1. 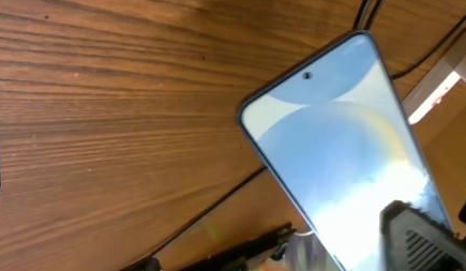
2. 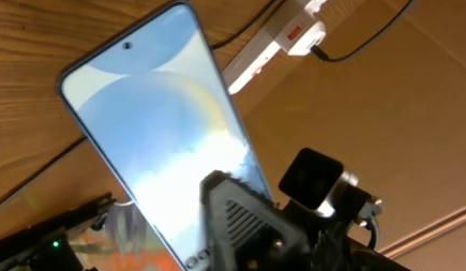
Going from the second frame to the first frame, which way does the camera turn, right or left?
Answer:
Left.
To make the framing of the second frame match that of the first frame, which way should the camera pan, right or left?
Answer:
Left.
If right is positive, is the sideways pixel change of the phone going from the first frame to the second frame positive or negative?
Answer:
Negative.
